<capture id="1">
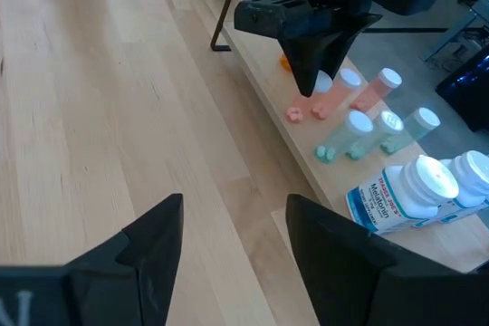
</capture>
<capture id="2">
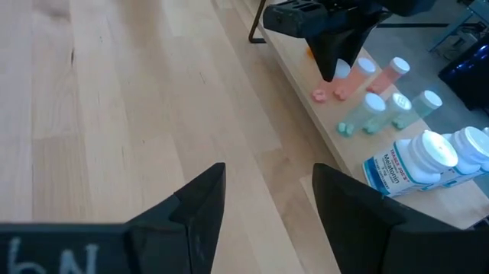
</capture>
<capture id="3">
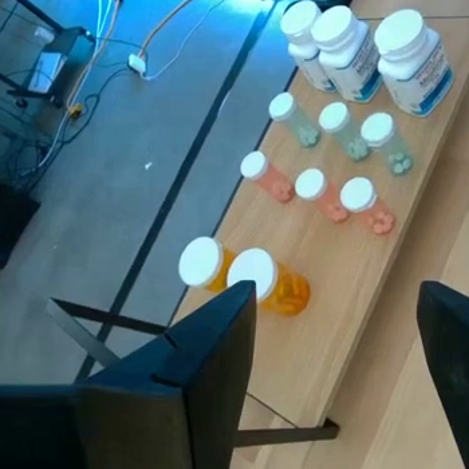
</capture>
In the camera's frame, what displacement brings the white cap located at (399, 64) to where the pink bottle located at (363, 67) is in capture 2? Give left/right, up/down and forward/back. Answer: Left: 6.6 cm, down: 1.3 cm and back: 3.0 cm
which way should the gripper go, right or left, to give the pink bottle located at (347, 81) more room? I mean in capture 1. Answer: Left
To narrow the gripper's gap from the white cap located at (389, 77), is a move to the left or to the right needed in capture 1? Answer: Right
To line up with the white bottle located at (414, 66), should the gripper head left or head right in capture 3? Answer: Right
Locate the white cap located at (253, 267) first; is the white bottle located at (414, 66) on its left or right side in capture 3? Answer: Right
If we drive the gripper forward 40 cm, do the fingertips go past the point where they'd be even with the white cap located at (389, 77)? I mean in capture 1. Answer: Yes
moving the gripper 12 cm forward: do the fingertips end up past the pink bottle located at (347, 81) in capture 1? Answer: No
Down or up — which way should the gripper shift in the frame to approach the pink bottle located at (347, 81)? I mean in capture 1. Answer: Up
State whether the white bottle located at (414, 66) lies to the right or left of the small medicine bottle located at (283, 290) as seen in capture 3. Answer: Right
